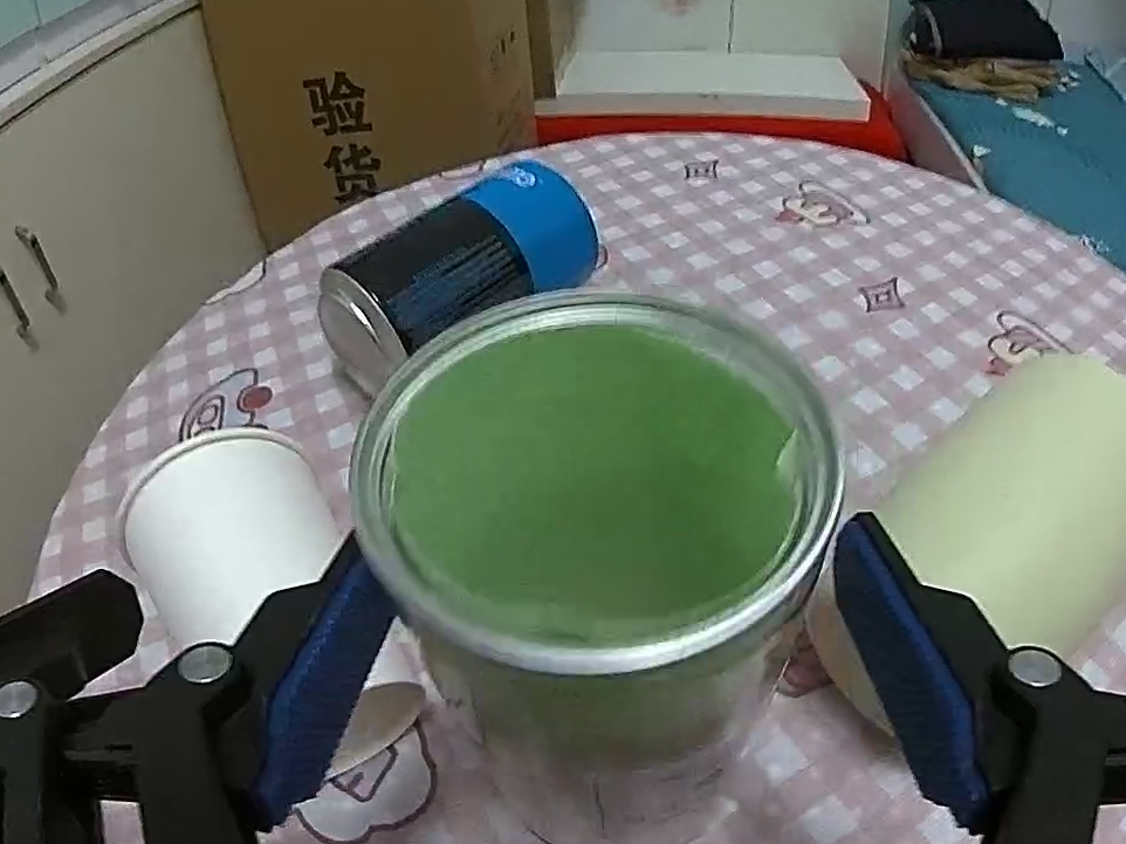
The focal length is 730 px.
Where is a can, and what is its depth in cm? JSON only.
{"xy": [519, 232], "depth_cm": 28.7}
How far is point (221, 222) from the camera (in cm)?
104.8
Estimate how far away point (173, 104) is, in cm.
89.2
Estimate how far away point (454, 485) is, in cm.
10.0
